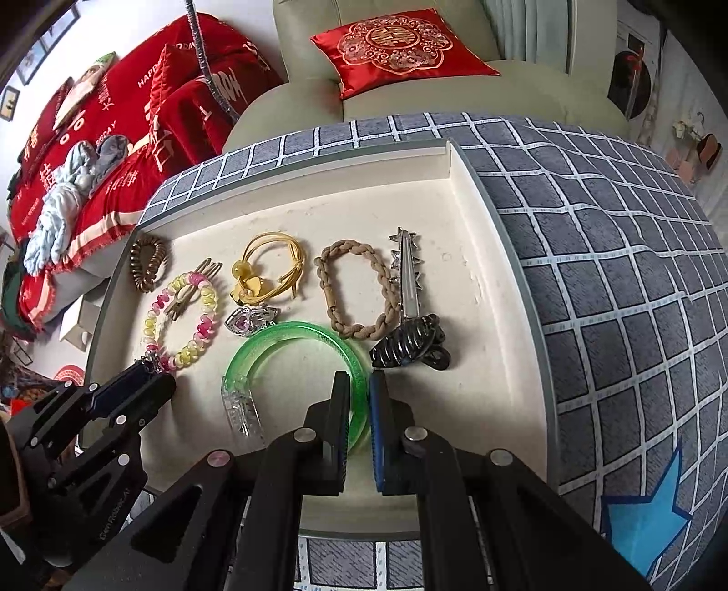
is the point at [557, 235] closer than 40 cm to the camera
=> Yes.
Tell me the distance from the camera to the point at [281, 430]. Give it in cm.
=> 12.7 cm.
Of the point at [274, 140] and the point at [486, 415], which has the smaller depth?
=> The point at [486, 415].
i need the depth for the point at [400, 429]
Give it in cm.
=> 8.5 cm.
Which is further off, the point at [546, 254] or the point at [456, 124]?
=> The point at [456, 124].
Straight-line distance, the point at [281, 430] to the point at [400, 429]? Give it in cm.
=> 7.0 cm.
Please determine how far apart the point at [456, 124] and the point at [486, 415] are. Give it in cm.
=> 25.6 cm.
